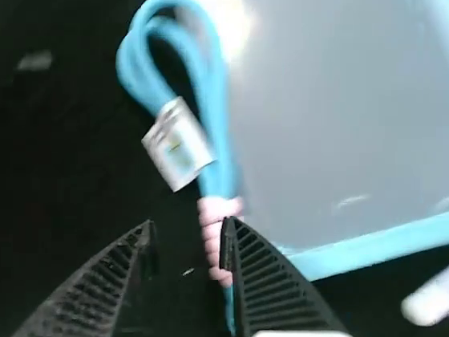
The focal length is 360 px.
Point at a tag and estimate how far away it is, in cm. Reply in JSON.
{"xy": [179, 145], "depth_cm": 15.4}
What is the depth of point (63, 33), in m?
0.18
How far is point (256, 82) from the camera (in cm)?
17.0
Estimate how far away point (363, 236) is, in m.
0.15
